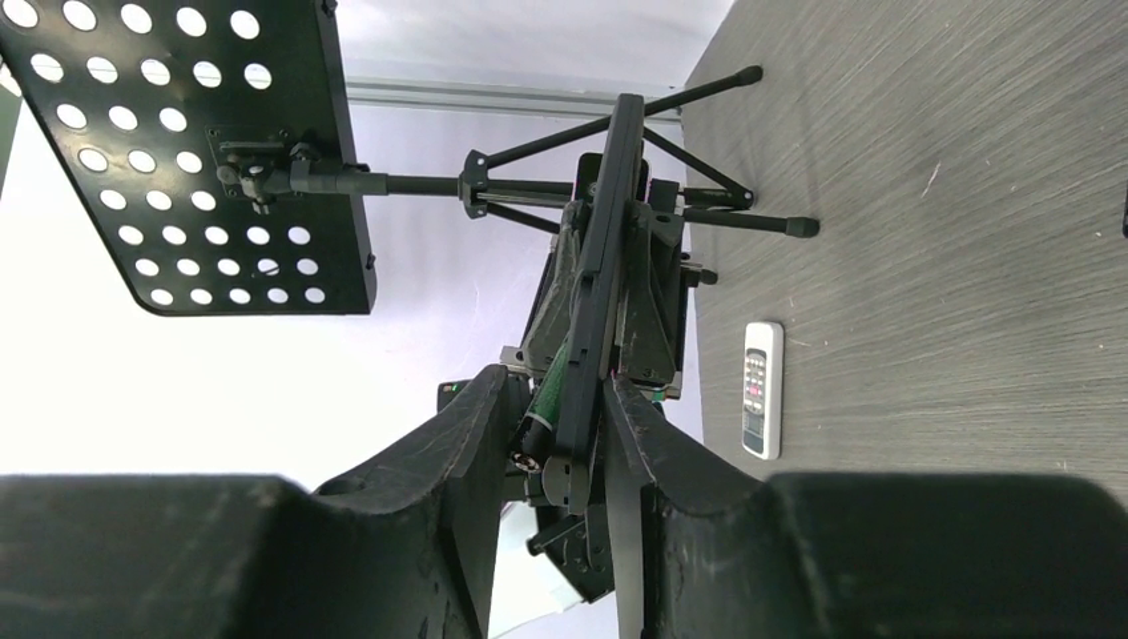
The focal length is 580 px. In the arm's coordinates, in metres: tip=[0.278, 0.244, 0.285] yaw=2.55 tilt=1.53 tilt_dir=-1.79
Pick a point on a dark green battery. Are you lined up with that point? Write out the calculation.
Dark green battery: at (542, 400)
Spot straight below the gripper: (555, 386)
Offset right in the picture ≈ 0.006 m (measured parallel to the ground, though from here the point appears left of the landing spot)
Offset up in the picture ≈ -0.005 m
Picture right, in the arm's axes = (cos(yaw), sin(yaw)) = (cos(2.55), sin(2.55)) = (-0.830, 0.558)
Picture up, in the arm's axes = (-sin(yaw), cos(yaw)) = (-0.558, -0.830)
Move = offset right × picture right + offset up × picture up = 0.006 × (-0.830, 0.558) + (-0.005) × (-0.558, -0.830) = (-0.002, 0.007) m
Target = tip + move = (0.278, 0.244) + (-0.002, 0.007) = (0.276, 0.251) m
Length of the move = √((-0.002)² + 0.007²) = 0.007 m
Lined up (within 0.02 m)? 0.007 < 0.02, so yes
